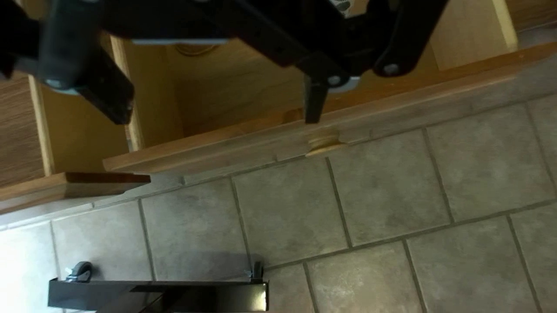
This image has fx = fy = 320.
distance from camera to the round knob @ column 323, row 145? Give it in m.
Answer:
0.311
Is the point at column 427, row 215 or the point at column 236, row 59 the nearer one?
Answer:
point at column 236, row 59
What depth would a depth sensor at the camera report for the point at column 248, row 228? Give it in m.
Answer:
0.965
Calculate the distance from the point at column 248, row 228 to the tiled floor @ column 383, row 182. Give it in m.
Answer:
0.426
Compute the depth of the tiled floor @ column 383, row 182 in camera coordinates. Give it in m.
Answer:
0.948
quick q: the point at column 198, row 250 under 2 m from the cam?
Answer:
Yes
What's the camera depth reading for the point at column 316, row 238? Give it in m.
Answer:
0.946
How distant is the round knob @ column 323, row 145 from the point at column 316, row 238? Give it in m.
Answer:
0.689
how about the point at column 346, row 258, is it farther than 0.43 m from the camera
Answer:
Yes
